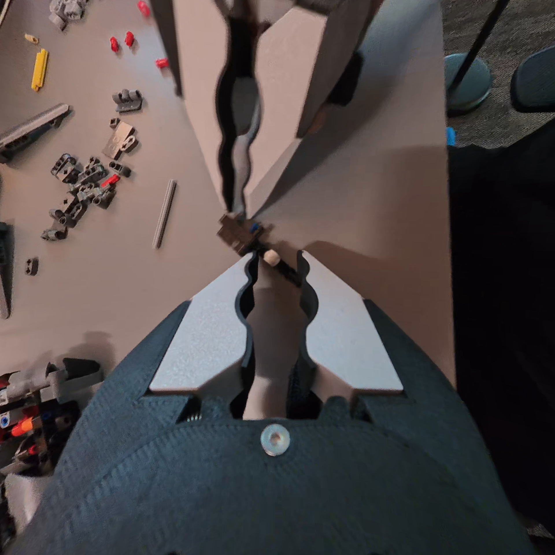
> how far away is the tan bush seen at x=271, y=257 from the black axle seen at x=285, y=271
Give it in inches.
0.5 in
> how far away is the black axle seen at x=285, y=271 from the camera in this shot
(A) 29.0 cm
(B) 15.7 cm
B
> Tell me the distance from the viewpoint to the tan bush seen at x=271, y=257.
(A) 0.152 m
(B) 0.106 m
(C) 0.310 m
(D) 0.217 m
A
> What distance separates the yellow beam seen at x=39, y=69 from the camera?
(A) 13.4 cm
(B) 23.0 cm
B
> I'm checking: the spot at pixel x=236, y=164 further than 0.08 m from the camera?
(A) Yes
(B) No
A
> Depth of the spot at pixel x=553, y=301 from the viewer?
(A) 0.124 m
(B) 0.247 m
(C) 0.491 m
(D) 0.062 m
A
